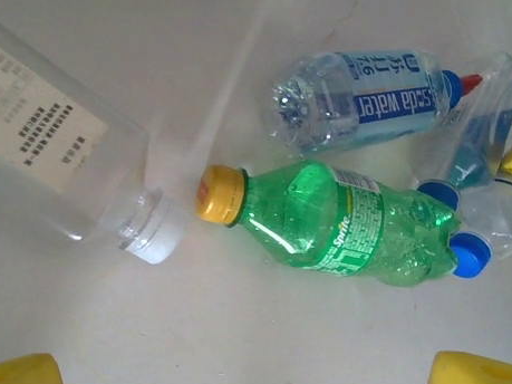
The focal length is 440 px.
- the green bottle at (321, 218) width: 5 cm.
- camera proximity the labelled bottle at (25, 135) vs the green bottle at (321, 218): The labelled bottle.
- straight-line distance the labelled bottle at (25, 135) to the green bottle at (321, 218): 14 cm.
